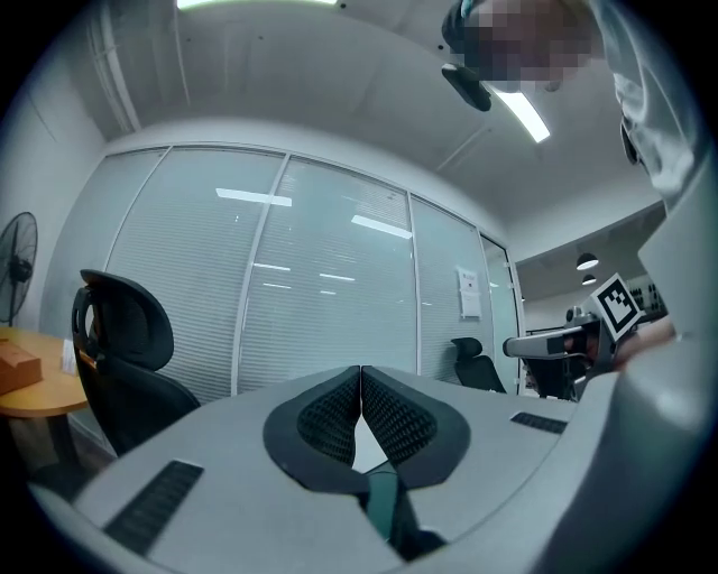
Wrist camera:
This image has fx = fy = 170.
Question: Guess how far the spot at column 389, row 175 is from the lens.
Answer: about 1.62 metres

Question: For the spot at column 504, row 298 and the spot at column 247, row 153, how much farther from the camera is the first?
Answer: about 0.94 metres

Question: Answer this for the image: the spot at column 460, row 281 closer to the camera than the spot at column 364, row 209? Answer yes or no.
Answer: no

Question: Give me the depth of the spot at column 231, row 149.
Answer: about 1.03 metres

